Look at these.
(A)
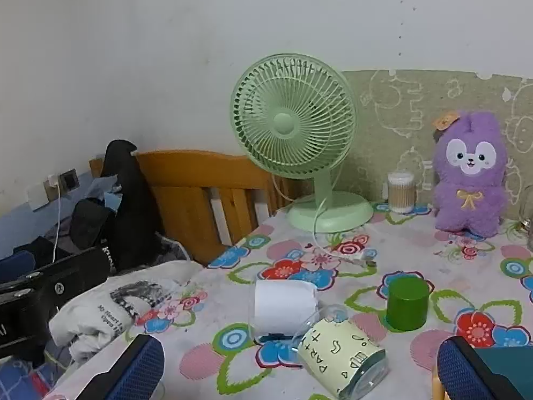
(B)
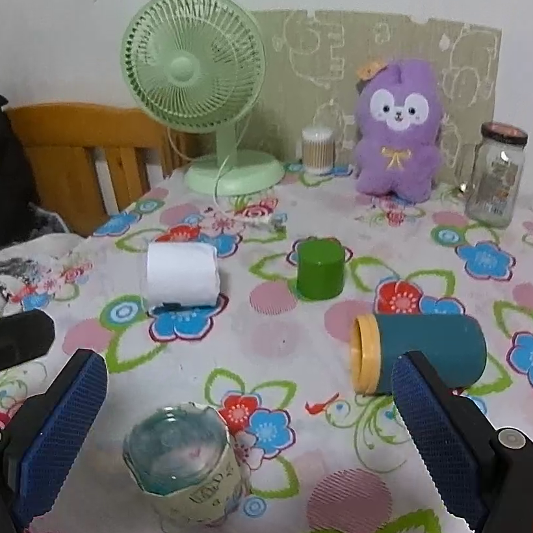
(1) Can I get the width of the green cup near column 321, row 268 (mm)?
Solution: 49
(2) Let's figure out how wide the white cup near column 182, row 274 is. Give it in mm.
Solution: 74
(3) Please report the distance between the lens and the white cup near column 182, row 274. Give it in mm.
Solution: 379
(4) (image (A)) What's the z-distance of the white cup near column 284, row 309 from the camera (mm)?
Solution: 352
